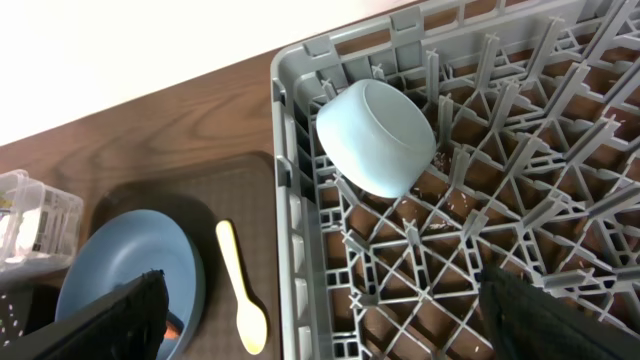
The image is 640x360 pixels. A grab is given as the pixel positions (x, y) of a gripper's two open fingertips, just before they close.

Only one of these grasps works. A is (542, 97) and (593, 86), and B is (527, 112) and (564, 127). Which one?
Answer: A

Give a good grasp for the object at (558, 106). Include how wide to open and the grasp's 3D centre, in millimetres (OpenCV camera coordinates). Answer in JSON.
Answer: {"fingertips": [[543, 86], [586, 99]], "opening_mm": 36, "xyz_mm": [230, -79, 298]}

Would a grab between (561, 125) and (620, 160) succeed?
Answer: Yes

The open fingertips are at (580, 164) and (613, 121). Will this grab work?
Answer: Yes

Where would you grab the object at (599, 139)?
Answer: [[575, 165], [610, 117]]

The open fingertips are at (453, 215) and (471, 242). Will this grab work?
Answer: No

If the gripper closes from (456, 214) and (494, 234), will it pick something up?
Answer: Yes

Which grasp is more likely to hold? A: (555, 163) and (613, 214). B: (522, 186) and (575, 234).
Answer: B

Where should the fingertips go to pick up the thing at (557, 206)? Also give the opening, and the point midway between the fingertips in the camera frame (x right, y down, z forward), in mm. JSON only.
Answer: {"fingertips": [[529, 195], [563, 226]], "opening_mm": 37, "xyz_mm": [209, 30, 294]}

